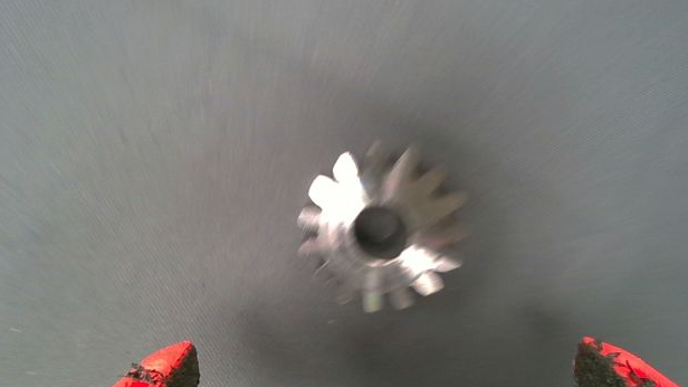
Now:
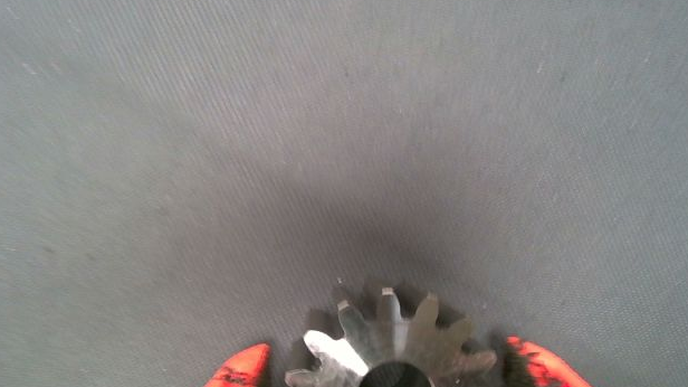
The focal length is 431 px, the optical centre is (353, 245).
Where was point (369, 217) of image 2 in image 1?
[374, 97]
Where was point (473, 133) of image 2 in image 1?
[465, 16]
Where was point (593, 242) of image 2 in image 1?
[573, 113]
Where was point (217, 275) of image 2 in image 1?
[253, 150]
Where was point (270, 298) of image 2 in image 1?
[297, 167]
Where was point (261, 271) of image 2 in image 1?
[288, 145]
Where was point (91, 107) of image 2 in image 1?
[140, 11]
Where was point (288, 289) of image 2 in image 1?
[310, 160]
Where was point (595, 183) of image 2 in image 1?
[578, 58]
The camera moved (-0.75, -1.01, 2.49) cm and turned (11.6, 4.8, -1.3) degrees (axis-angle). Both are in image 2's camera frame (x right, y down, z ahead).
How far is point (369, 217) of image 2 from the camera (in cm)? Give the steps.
Same point in image 1: (374, 97)
Lens distortion: small
Without the rotation = (374, 97) rotated by (-11.6, -4.8, 1.3) degrees = (340, 190)
Parallax in x = 340 - 369 = -29 px
Pixels from centre = 340 - 353 = -13 px
Depth = (focal length * move right - pixels from centre * move ahead) / parallax = (431 * (-0.75) - (-13) * 2.49) / (-29) = (-323.25 - (-32.37)) / (-29) = -290.88 / (-29) = 10.0 cm
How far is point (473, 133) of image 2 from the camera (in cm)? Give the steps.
Same point in image 1: (465, 16)
Lens distortion: small
Without the rotation = (465, 16) rotated by (-11.6, -4.8, 1.3) degrees = (424, 123)
Parallax in x = 424 - 473 = -49 px
Pixels from centre = 424 - 353 = 71 px
Depth = (focal length * move right - pixels from centre * move ahead) / parallax = (431 * (-0.75) - 71 * 2.49) / (-49) = (-323.25 - 176.79) / (-49) = -500.04 / (-49) = 10.2 cm
